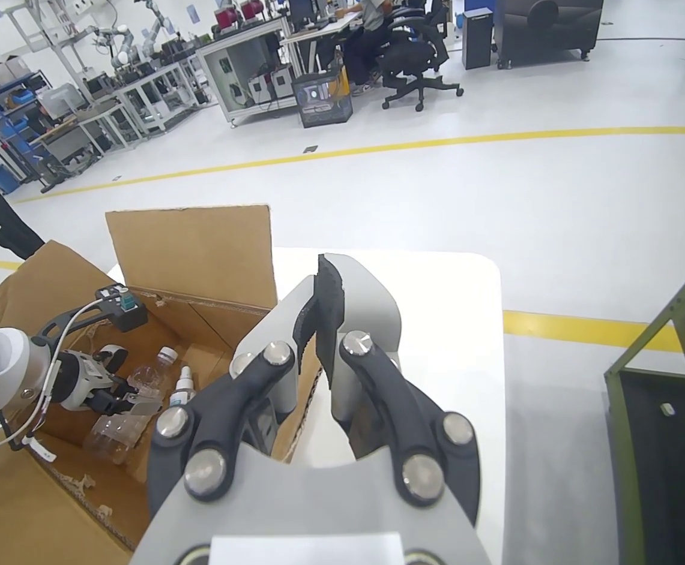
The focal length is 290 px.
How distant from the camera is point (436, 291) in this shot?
0.489 metres

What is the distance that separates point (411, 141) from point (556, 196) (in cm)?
108.1

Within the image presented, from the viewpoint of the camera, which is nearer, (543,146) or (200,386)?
(200,386)

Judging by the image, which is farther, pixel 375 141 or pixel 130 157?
pixel 130 157

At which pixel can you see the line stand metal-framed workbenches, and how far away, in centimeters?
(129, 100), 388.4 centimeters

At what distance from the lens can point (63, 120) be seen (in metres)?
3.892

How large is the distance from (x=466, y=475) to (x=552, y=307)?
4.112 ft

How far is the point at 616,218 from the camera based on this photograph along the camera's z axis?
4.191ft

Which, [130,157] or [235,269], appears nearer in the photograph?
[235,269]

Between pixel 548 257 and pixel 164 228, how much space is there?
1.394 metres

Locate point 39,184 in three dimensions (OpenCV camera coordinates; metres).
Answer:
(-4.843, -1.571, 4.016)

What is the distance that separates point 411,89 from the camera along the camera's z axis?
253.5 cm

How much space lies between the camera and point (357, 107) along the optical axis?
285.1 centimetres

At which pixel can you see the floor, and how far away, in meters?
(547,201), 1.438 meters

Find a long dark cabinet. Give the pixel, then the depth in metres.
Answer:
(547, 18), 2.197 metres

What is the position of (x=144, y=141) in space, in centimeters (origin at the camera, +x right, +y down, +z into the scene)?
(-302.5, -216.2, 407.4)

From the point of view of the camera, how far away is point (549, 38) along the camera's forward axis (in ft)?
7.651

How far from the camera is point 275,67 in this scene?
2.993 meters

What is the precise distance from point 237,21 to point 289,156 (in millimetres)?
1944

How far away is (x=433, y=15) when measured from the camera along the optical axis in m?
2.036
